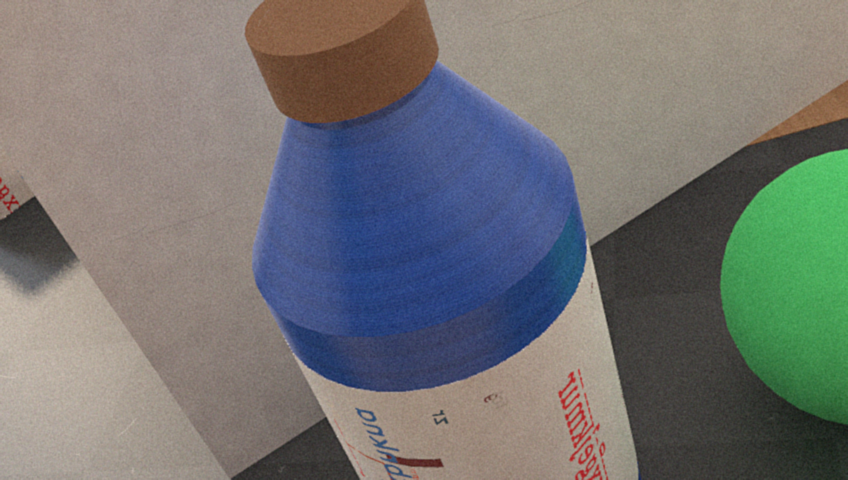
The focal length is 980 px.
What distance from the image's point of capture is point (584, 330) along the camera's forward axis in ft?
0.622

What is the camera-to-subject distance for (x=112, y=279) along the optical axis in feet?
0.789

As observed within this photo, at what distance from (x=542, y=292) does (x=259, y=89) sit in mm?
98

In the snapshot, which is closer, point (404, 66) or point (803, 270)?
point (404, 66)

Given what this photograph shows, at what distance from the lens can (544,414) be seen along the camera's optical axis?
0.188 meters

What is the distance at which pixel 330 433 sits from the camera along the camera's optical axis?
294 millimetres

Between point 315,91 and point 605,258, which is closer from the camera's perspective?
point 315,91

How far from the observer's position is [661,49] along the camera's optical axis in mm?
297

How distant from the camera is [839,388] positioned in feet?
0.712

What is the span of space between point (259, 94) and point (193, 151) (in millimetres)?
21

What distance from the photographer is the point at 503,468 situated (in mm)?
192

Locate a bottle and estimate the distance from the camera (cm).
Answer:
(429, 259), 16.4 cm

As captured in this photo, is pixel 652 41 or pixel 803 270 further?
pixel 652 41

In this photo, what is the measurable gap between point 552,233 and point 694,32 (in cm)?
15.4

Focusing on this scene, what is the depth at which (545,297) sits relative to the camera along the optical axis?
17.5 centimetres

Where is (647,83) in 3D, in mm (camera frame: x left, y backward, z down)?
(-68, -300, -48)

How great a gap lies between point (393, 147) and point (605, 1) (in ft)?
0.453

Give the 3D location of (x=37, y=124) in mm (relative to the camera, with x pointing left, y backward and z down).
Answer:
(84, -214, -25)
